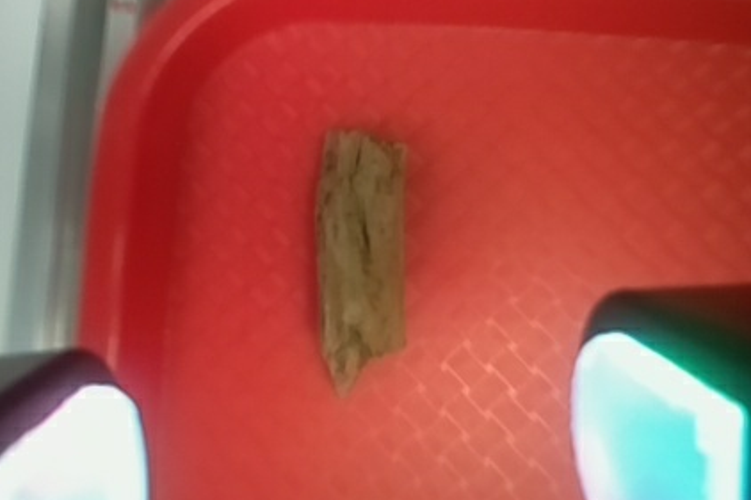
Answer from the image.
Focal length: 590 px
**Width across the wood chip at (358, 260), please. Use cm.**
2.1

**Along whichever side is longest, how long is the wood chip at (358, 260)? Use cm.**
5.9

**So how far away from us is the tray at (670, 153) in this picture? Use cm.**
15.3

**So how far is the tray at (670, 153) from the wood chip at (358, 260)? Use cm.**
8.8

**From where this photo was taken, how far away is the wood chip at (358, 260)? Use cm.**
13.9

